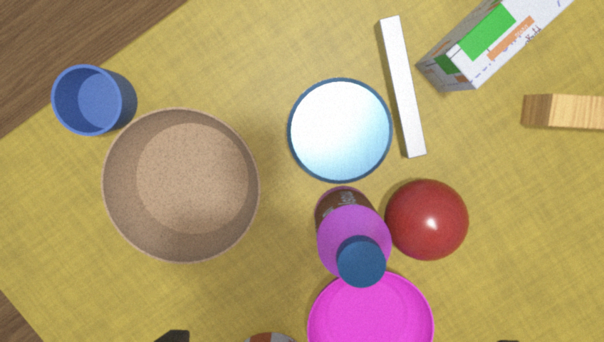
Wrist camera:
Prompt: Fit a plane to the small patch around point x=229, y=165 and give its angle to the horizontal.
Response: Roughly 0°

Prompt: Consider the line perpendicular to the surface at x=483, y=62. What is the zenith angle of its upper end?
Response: Roughly 0°

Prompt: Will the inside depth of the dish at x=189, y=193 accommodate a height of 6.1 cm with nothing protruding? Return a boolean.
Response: False

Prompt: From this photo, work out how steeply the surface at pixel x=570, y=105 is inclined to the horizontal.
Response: Roughly 0°

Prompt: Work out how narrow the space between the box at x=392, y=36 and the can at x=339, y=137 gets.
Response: Roughly 0.7 cm

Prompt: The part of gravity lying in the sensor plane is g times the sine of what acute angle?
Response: Roughly 9°

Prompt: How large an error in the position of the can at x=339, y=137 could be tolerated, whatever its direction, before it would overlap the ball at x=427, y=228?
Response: Roughly 2.5 cm

